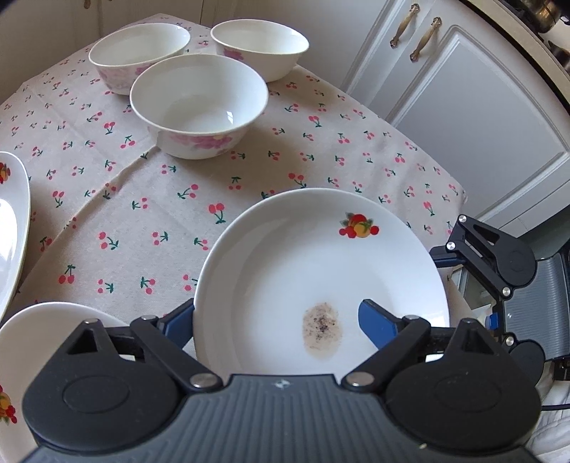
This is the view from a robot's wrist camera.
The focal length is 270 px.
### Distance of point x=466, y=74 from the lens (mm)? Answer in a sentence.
The camera is separated from point x=466, y=74 by 414 millimeters.

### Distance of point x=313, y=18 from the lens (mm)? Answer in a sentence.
The camera is separated from point x=313, y=18 by 517 millimeters.

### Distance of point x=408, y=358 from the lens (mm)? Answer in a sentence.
The camera is separated from point x=408, y=358 by 70 millimeters.

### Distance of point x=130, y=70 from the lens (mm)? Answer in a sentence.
The camera is separated from point x=130, y=70 by 173 millimeters.

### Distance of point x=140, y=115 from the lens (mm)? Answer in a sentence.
The camera is separated from point x=140, y=115 by 158 millimeters.

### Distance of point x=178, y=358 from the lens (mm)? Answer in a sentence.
The camera is separated from point x=178, y=358 by 68 millimeters.

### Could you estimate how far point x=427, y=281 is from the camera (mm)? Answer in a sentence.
Point x=427, y=281 is at a depth of 176 millimeters.

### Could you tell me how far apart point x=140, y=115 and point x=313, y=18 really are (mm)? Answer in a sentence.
The distance of point x=140, y=115 from point x=313, y=18 is about 636 millimeters.

